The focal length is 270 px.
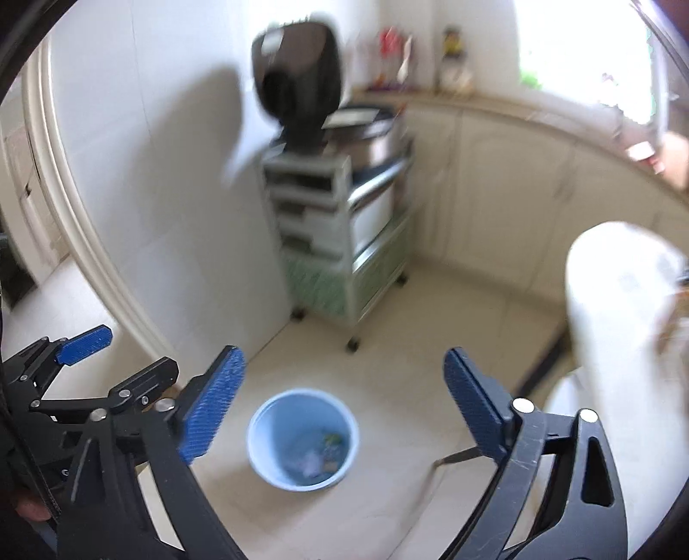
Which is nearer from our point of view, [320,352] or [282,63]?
[282,63]

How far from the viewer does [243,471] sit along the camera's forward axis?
656mm

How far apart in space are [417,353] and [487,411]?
37.45 inches

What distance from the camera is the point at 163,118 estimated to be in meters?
0.43

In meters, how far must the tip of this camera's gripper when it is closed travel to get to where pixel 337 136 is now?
0.57

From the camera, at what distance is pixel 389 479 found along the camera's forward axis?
0.61m

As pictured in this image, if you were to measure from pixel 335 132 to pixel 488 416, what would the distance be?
626 mm

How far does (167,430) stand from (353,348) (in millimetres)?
973

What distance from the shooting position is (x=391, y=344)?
39.44 inches

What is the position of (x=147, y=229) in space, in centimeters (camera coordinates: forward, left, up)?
(50.9, 47.0, 11.6)

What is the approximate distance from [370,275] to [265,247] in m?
0.37

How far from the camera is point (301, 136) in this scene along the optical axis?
0.58 m

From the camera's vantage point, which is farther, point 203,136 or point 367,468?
point 367,468

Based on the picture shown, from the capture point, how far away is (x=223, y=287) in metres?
0.79

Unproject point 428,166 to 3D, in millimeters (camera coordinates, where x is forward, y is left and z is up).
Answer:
(935, -338, 433)

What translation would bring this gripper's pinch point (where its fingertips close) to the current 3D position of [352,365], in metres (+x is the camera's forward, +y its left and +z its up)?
(0.821, -0.039, -0.291)

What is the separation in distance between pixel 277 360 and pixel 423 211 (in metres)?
0.86

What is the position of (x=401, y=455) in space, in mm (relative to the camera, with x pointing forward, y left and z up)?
(672, -183, -548)

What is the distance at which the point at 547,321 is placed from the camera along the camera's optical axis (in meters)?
0.95

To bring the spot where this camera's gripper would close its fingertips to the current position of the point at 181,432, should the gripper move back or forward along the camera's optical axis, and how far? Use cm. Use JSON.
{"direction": "back", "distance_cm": 7.2}

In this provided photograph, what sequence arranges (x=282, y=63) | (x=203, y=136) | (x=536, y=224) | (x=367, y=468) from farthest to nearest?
1. (x=536, y=224)
2. (x=367, y=468)
3. (x=203, y=136)
4. (x=282, y=63)

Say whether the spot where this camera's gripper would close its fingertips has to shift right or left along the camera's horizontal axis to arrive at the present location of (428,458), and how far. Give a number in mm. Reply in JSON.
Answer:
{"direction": "right", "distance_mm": 267}

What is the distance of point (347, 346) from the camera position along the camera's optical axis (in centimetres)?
101.2

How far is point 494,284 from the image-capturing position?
1.07m

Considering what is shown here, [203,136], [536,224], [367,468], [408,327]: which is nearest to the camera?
[203,136]

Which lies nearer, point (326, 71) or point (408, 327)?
point (326, 71)

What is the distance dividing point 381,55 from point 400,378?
1285 millimetres
